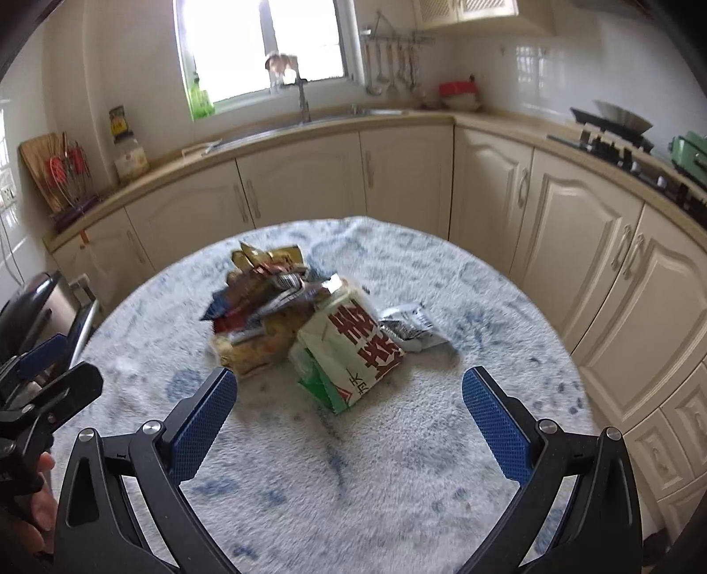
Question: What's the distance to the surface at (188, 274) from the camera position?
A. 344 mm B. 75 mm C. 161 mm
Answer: A

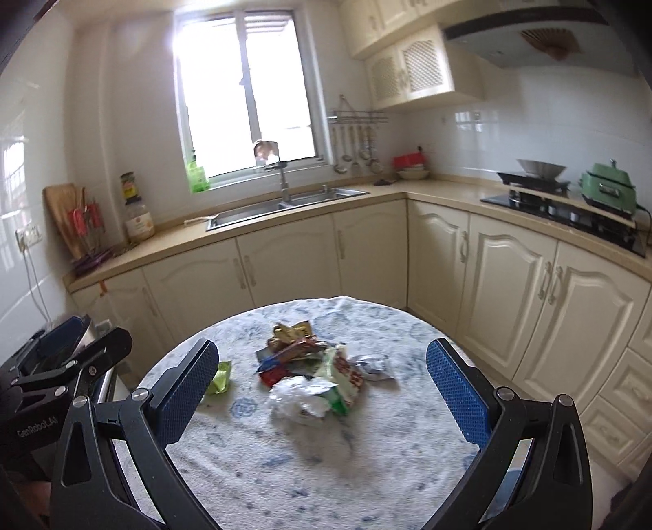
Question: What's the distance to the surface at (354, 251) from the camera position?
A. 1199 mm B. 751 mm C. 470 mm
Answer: A

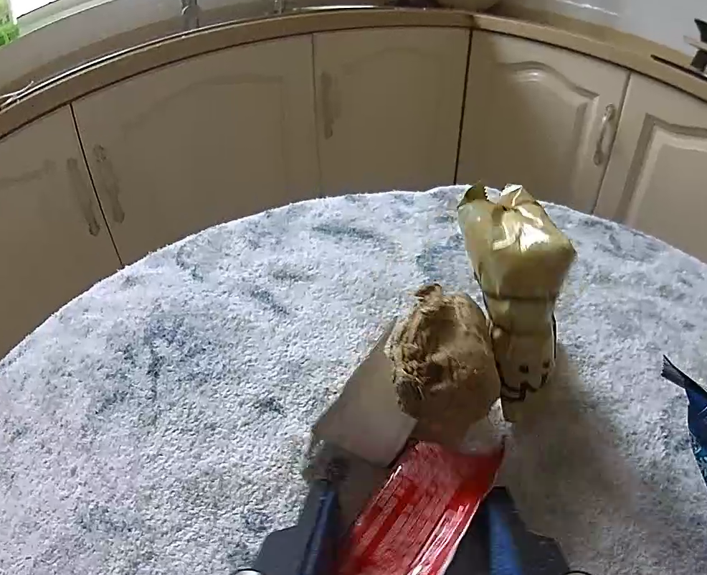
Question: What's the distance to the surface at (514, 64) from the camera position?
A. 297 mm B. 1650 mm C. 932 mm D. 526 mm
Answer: C

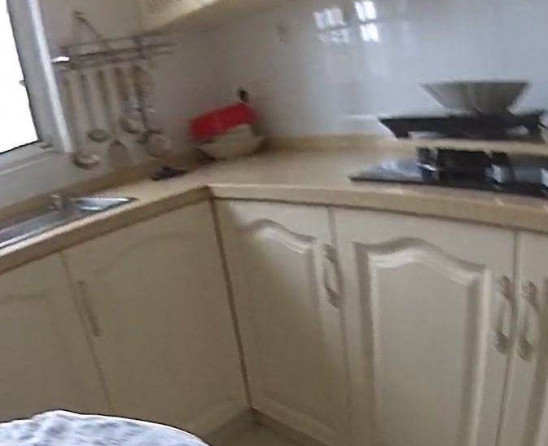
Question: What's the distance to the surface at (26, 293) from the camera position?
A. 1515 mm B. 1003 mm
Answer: B

